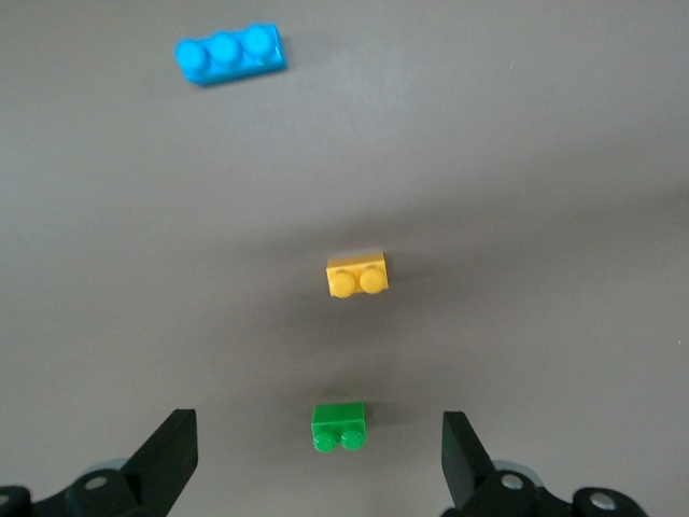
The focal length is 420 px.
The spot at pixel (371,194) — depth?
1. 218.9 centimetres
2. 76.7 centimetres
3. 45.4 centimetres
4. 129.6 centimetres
3

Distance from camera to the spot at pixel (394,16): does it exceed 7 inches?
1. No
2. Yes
2

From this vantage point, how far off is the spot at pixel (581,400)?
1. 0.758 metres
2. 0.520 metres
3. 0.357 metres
2

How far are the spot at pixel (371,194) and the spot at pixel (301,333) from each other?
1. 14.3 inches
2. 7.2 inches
2

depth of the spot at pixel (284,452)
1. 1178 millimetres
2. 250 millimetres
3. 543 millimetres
3

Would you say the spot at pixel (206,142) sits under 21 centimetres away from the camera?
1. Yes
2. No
2

